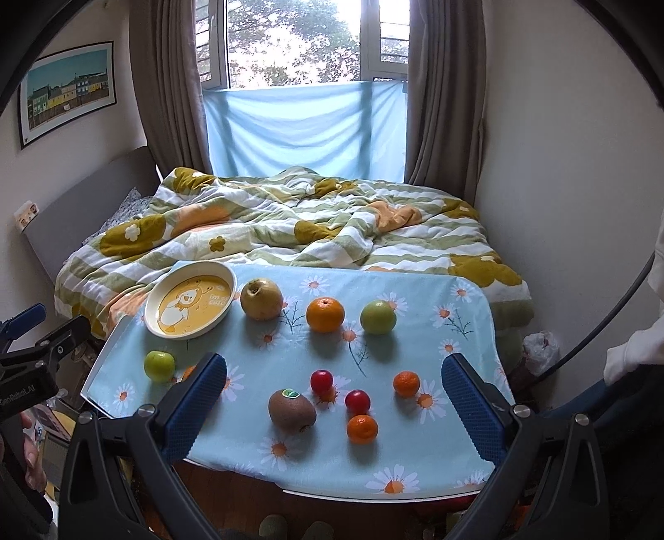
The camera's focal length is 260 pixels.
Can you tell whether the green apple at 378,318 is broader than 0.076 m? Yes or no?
No.
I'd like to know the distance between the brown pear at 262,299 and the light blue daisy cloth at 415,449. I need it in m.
About 0.309 m.
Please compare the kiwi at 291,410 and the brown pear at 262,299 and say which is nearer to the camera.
Going with the kiwi.
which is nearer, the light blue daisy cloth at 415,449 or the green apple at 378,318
The light blue daisy cloth is in front.
